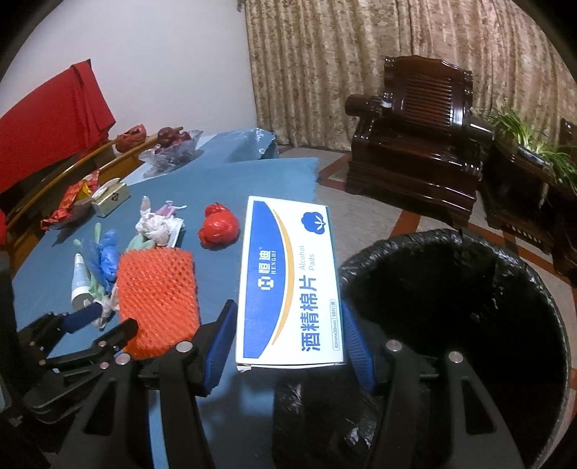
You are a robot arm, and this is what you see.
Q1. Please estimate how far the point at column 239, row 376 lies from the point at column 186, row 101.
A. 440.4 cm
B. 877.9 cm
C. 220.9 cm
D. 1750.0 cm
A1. C

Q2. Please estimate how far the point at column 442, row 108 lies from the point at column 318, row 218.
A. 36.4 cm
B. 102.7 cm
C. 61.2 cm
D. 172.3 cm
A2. D

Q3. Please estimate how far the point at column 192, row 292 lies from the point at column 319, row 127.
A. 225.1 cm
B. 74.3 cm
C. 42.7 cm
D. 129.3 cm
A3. A

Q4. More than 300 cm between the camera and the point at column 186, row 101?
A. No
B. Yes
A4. A

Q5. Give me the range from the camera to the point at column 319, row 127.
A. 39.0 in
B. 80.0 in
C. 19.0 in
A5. B

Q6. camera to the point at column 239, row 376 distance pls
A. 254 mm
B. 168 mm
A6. B

